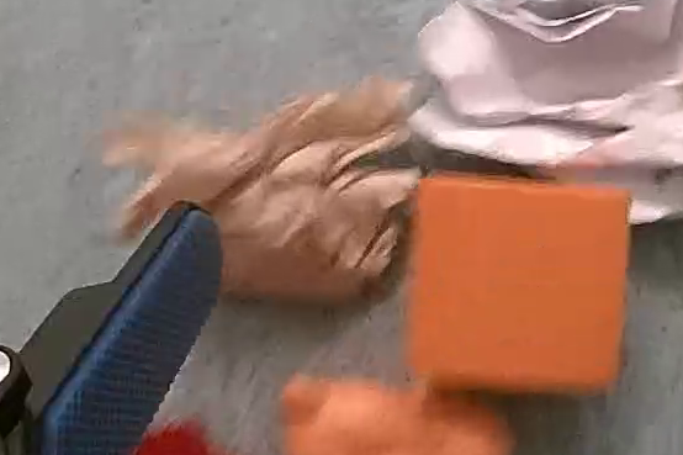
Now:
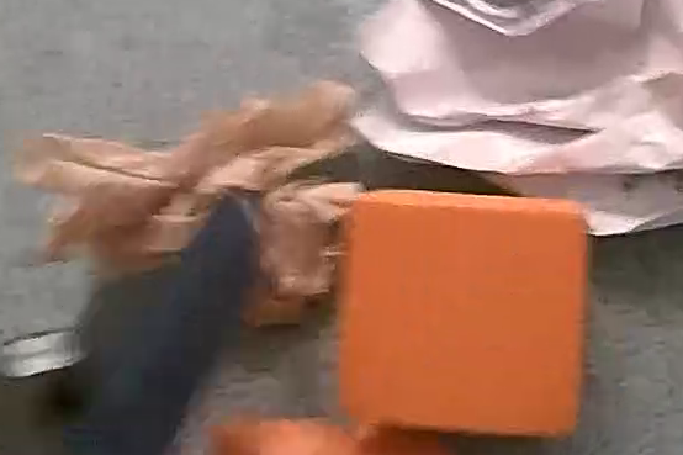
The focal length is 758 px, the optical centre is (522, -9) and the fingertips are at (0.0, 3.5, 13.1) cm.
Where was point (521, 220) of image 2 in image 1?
[572, 205]
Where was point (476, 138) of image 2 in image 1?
[523, 134]
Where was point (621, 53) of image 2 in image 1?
[651, 61]
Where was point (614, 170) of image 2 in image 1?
[647, 164]
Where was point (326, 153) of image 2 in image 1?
[384, 145]
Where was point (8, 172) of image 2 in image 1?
[75, 157]
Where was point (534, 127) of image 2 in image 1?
[575, 124]
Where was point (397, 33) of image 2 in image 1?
[452, 40]
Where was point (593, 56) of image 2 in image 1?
[626, 63]
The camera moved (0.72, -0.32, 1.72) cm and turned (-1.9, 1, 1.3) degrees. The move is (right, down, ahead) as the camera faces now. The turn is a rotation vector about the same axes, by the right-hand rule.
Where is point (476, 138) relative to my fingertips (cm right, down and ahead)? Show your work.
Same point in image 1: (523, 134)
Lens distortion: small
Without the rotation = (523, 134) rotated by (1.9, -1, -1.3) degrees = (513, 108)
Disparity in x = 513 - 476 = 37 px
Pixels from centre = 513 - 522 = -9 px
Depth = (focal length * move right - pixels from centre * move ahead) / disparity = (758 * 0.72 - (-9) * 1.72) / 37 = (545.76 - (-15.48)) / 37 = 561.24 / 37 = 15.2 cm
Right of the camera = (x - centre x) * depth / focal length = (476 - 522) * 15.2 / 758 = -0.9 cm
Down from the camera = (y - centre y) * depth / focal length = (138 - (-9)) * 15.2 / 758 = 2.9 cm
From the fingertips = (right, down, depth) - fingertips = (-0.9, 2.9, 15.2) - (0.0, 3.5, 13.1) = (-0.9, -0.6, 2.1) cm
Would the fingertips close on that exact spot? no
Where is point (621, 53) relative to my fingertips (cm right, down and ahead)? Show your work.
Same point in image 1: (651, 61)
Lens distortion: too large to triangulate
Estimated depth ≈ 14.8 cm
Right of the camera = (x - centre x) * depth / focal length = (621 - 522) * 14.8 / 758 = 1.9 cm
Down from the camera = (y - centre y) * depth / focal length = (53 - (-9)) * 14.8 / 758 = 1.2 cm
From the fingertips = (right, down, depth) - fingertips = (1.9, 1.2, 14.8) - (0.0, 3.5, 13.1) = (1.9, -2.3, 1.7) cm
Would the fingertips close on that exact spot? no
